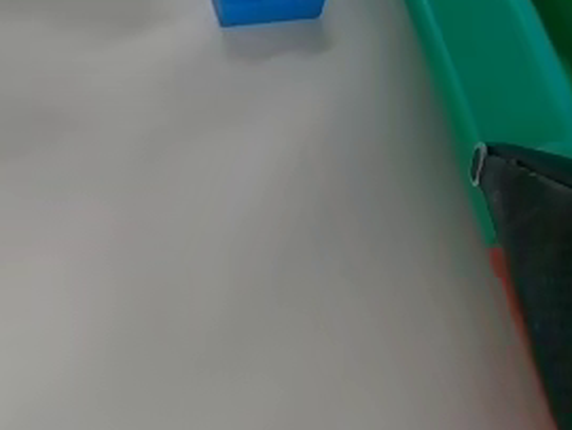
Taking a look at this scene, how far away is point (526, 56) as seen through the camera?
0.651 ft

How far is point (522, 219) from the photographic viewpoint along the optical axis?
99 millimetres

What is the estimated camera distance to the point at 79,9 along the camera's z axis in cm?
23.6

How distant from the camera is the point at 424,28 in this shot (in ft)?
0.724

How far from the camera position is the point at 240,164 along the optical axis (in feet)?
0.722

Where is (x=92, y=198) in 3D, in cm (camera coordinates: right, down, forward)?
(-4.8, -0.4, 20.7)

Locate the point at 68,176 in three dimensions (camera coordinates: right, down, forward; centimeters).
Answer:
(-5.5, -1.0, 20.9)

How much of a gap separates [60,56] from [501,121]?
117 mm

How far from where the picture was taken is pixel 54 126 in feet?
0.705

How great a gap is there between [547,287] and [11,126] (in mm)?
157

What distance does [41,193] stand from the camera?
20.5cm

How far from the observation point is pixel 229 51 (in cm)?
23.8

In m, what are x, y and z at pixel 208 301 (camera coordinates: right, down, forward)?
(-0.018, 0.020, 0.200)

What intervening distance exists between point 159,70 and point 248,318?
0.075 metres

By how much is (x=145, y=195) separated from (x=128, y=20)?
0.195 feet

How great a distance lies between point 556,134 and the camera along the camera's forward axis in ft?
0.623
